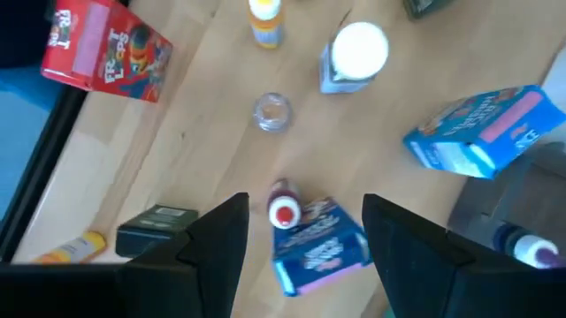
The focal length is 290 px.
Question: How far back from the lens is the red-capped bottle in cm? A rough figure will do.
Answer: 25

Question: Is my end effector aligned on the red-capped bottle inside 5 centimetres?
Answer: nope

